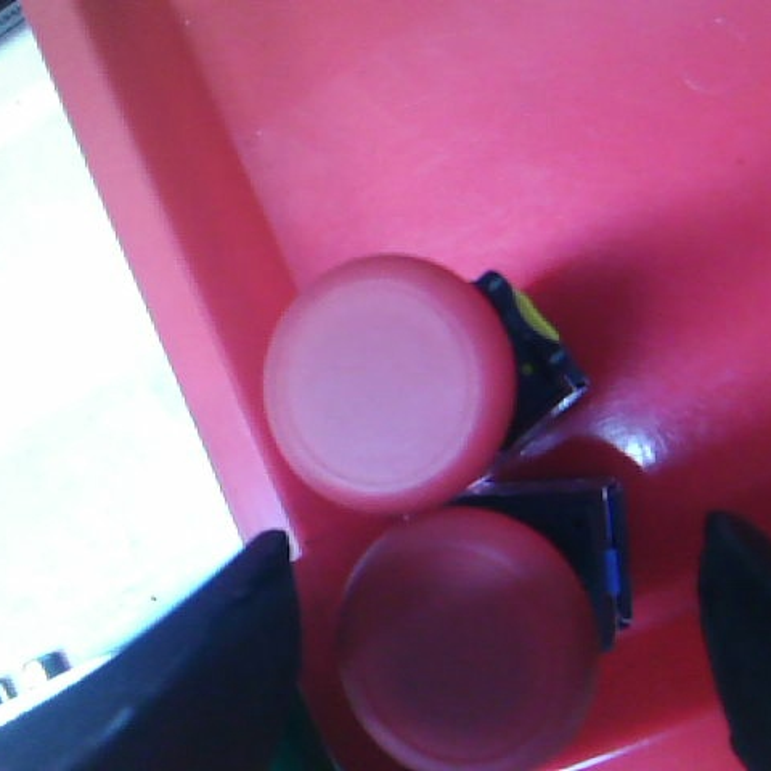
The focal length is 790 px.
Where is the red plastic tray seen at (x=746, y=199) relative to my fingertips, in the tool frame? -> right 5.4 centimeters, up 4.3 centimeters and forward 8.2 centimeters
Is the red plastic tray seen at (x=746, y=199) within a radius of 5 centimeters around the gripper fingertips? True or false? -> false
